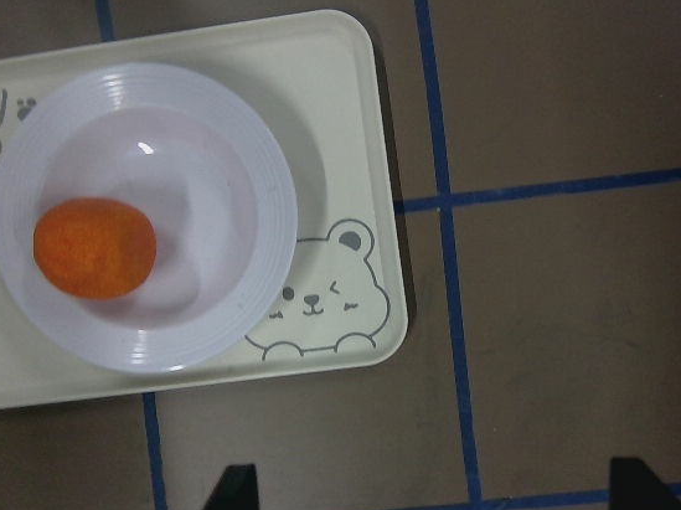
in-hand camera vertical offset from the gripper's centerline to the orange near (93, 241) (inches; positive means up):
+2.1
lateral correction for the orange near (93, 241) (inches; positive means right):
-8.2
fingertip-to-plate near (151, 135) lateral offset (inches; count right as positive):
-7.5
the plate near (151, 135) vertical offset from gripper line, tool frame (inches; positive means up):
+5.1
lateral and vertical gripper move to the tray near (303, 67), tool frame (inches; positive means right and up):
-3.0, +7.1
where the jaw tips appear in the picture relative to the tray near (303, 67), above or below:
below
